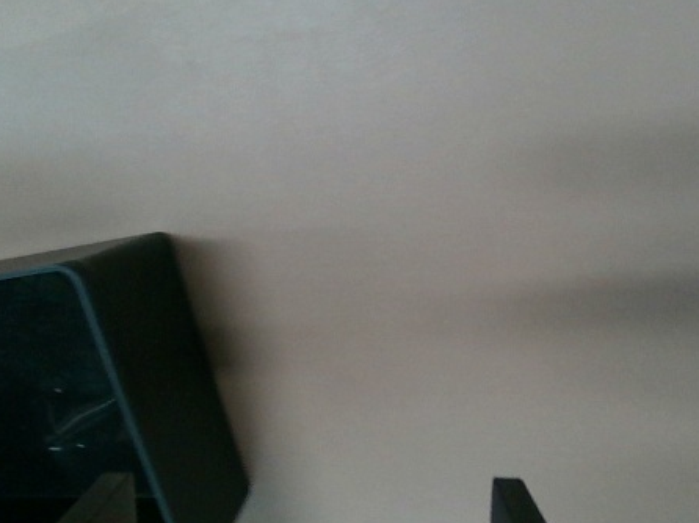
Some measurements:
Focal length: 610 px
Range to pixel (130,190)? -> 42.5 centimeters
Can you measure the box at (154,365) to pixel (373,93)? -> 21.2 centimeters
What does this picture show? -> It shows a dark, box-like object with a glossy front against a plain pale surface, with gripper tips poking in at the bottom edge.
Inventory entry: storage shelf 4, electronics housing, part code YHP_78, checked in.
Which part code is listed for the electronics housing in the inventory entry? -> The listed part code is YHP_78.
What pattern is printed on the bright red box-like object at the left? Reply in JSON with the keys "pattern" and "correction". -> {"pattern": null, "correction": "The box-like object at the left is black or very dark, not bright red, and no printed pattern is visible on it."}
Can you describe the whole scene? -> Most of the view is a plain, pale greyish-beige surface with soft shadows across it. A dark object with a shiny, reflective face and a lighter rim enters from the lower left. Two dark tips, probably the gripper's fingers, show along the bottom edge.
